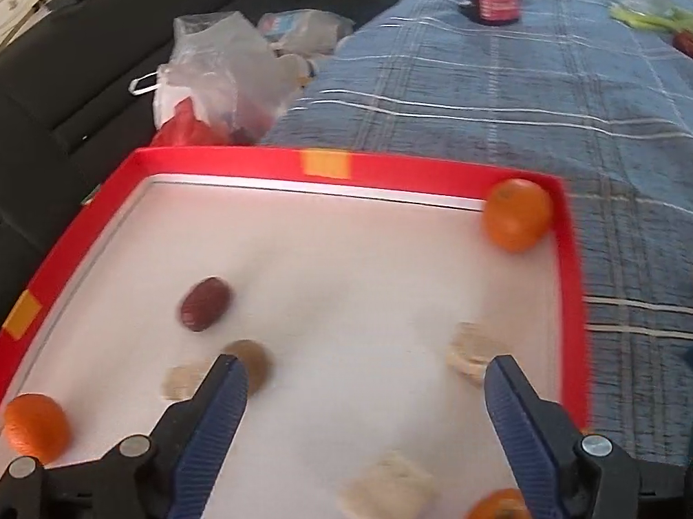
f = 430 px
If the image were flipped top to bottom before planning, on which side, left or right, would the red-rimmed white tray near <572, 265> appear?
Right
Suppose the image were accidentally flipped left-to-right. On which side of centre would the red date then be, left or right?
Right
